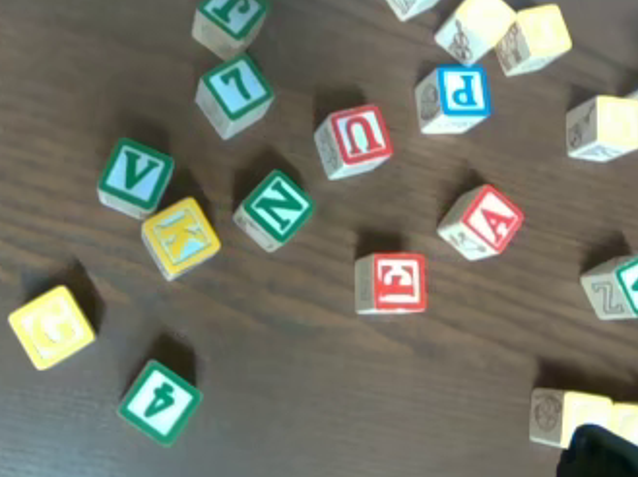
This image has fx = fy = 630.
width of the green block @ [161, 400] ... 31 mm.
